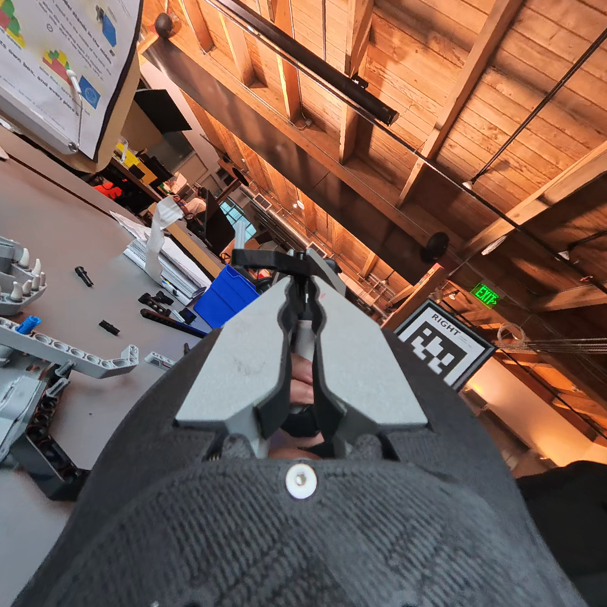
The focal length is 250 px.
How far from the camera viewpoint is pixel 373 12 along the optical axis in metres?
2.538

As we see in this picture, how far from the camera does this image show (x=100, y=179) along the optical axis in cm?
264.6

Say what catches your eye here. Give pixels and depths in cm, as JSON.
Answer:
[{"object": "grey bench", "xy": [65, 236], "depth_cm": 30.0}, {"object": "blue pin", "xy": [27, 323], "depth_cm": 12.3}, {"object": "blue bin", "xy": [226, 297], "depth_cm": 45.4}, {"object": "long grey beam", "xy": [75, 356], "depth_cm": 13.7}]

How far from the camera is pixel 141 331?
0.860 feet

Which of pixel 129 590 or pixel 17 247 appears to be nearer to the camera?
pixel 129 590

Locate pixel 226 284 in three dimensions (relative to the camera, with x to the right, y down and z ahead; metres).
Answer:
(-0.138, -0.035, 0.455)

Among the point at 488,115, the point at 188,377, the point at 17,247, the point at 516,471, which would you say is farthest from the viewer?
the point at 516,471

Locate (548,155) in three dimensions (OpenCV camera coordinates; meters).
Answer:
(2.264, -1.368, 2.357)

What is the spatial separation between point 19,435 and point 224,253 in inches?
41.32

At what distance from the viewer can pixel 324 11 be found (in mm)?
2833

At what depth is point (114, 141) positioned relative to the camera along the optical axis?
1.375 ft

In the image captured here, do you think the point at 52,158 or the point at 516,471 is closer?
the point at 52,158

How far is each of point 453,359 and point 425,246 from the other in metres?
3.625

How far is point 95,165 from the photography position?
15.65 inches

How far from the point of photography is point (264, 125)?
15.674 ft

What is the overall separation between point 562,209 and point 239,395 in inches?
149.53

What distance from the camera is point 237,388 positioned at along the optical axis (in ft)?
0.238

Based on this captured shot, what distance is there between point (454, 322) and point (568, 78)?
8.036ft
